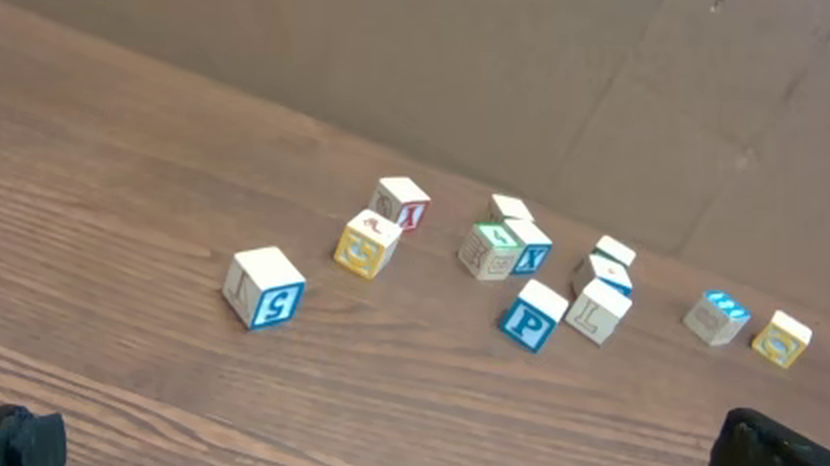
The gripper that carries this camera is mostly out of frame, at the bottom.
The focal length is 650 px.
does the pale wooden cube at [265, 287] fall within 12 centimeters of gripper tips
Format: JSON
=> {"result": false}
